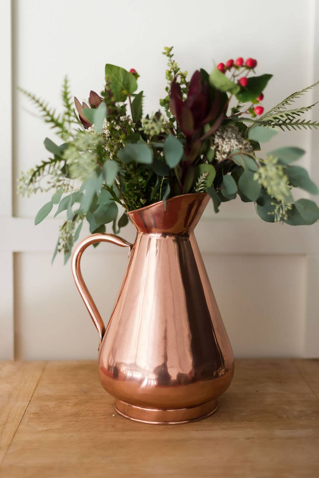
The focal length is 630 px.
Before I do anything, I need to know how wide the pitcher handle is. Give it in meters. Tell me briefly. Close to 0.091m.
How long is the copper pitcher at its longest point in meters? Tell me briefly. Roughly 0.296m.
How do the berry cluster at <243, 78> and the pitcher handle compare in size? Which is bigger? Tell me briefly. The pitcher handle, at its longest.
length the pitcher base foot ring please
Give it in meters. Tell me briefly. It measures roughly 0.133m.
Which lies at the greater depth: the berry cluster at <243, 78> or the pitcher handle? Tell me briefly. The pitcher handle is the farther one.
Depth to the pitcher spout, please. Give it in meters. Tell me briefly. Maybe 0.822m.
